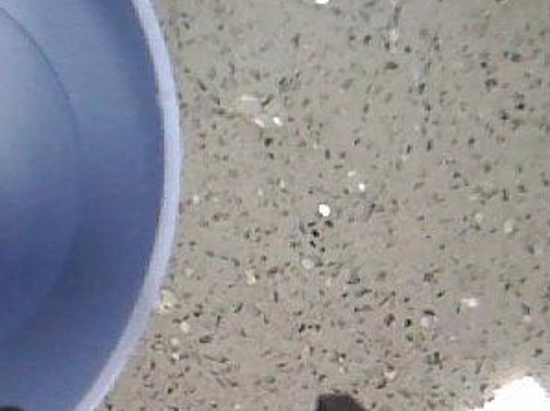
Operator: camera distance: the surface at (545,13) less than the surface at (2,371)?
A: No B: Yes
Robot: A: No
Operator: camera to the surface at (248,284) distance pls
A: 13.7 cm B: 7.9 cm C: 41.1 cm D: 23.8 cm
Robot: D: 23.8 cm
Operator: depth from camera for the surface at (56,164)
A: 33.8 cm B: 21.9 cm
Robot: B: 21.9 cm
